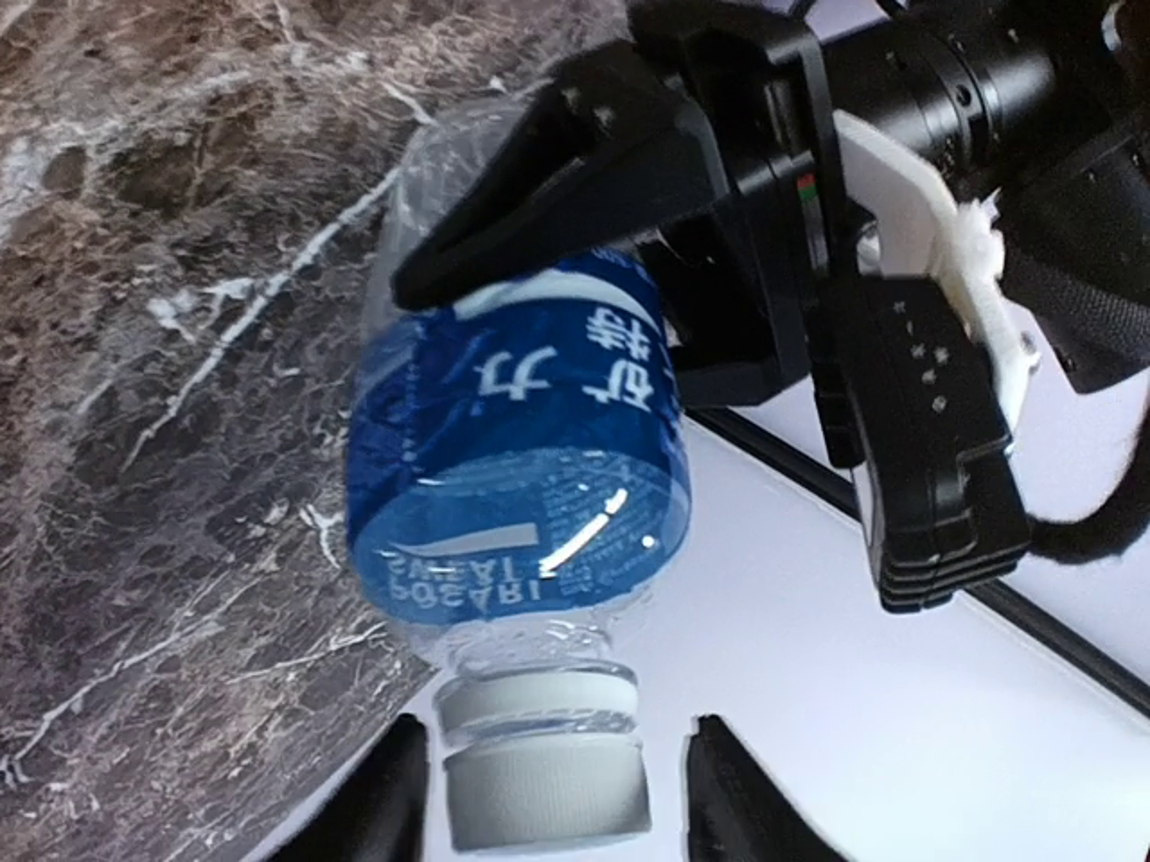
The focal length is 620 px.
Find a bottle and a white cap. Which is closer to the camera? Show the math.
Bottle: pixel (521, 489), depth ≈ 9.1 cm
White cap: pixel (541, 789), depth ≈ 6.9 cm
Compare the depths: 6.9 < 9.1
Closer to the camera: white cap
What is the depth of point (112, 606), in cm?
22.7
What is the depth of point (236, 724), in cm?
35.4
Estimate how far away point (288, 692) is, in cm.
38.9
